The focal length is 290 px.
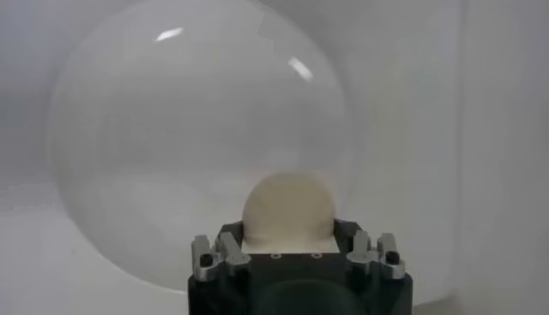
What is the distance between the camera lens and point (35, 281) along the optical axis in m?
0.279

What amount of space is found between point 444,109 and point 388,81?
0.349 ft

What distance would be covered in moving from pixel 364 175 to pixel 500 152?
0.718ft

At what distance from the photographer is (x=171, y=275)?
0.298 meters

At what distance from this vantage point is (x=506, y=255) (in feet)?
1.397

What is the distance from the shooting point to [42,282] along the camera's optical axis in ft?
0.922

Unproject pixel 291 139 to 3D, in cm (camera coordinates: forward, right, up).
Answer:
(34.3, 1.6, 2.6)

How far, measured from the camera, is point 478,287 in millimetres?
431

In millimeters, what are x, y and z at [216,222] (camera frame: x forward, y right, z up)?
(324, -70, -70)

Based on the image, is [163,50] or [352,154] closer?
[163,50]

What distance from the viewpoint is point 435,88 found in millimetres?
411

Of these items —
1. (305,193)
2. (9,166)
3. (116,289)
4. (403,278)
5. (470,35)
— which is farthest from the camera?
(470,35)

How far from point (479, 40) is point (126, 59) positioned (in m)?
0.470

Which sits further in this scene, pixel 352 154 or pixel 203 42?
pixel 352 154

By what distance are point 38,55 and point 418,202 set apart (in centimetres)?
48.6

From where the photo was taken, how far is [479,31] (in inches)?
16.13

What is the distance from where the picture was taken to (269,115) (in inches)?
13.17

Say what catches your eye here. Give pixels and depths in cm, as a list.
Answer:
- plate (171,153): 30.6 cm
